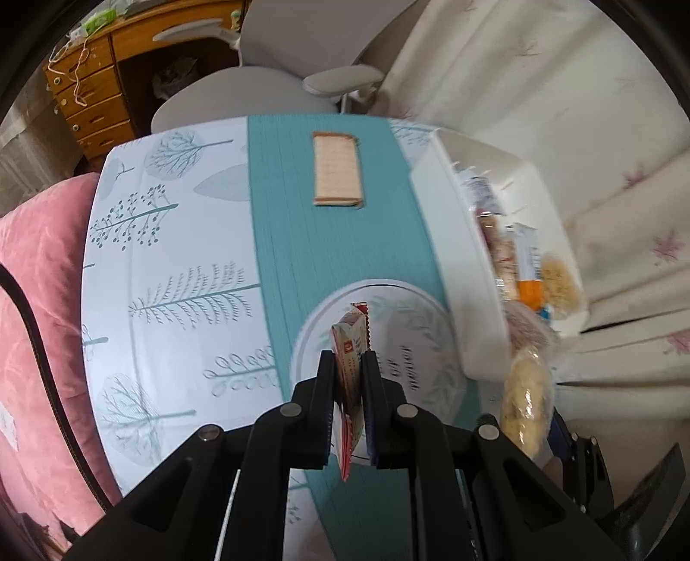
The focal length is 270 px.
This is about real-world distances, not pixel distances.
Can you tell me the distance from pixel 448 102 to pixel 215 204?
0.44 metres

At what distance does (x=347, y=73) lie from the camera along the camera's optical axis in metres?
0.36

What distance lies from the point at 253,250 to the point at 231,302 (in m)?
0.06

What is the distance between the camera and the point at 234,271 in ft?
0.82

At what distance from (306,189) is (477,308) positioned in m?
0.23

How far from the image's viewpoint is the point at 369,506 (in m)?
0.22

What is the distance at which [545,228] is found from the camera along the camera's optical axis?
34.7 cm

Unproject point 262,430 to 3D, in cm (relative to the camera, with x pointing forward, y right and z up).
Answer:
(6.3, -2.2, -3.7)

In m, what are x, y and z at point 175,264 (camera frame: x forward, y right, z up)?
(0.235, -0.174, 0.030)

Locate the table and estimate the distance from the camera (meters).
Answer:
(173,242), 0.239 meters

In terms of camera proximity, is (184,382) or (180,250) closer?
(184,382)

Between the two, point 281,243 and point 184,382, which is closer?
point 184,382

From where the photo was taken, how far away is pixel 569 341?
0.29m

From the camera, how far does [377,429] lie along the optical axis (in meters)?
0.07

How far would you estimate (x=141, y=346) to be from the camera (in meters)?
0.20

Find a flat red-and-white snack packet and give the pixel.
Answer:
(352, 345)

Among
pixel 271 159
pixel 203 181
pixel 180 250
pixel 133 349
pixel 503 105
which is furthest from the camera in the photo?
pixel 503 105

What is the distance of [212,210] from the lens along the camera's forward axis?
26.0 cm

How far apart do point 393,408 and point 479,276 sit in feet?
0.70
